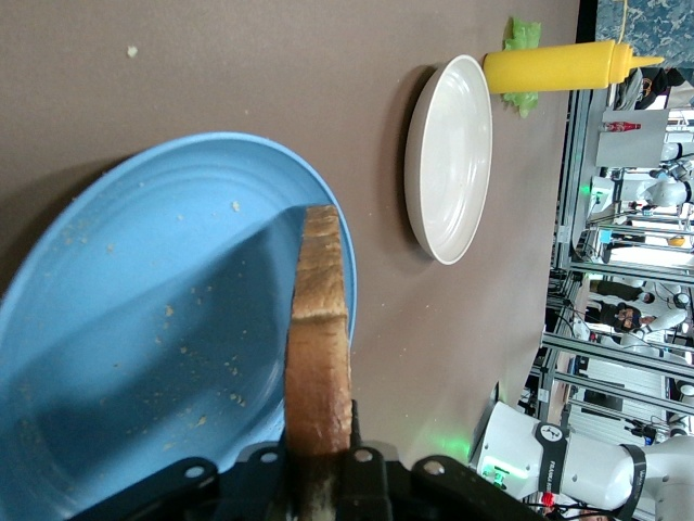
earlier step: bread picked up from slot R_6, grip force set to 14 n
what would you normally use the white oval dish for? holding or serving food
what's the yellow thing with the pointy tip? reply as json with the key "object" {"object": "squeeze bottle"}
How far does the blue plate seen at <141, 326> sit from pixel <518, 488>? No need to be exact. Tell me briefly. Roughly 76 cm.
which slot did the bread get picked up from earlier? slot R_6
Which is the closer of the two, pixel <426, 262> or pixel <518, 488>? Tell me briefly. Should be pixel <426, 262>.
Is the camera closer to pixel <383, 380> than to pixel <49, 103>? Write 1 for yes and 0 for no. 0
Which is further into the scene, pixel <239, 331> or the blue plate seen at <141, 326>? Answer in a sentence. Pixel <239, 331> lies farther out.
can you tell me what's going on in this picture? a robot's gripper is holding a slice of bread over a blue plate with crumbs on it, with a white dish, a yellow bottle and some lettuce nearby and robot arms in the background.
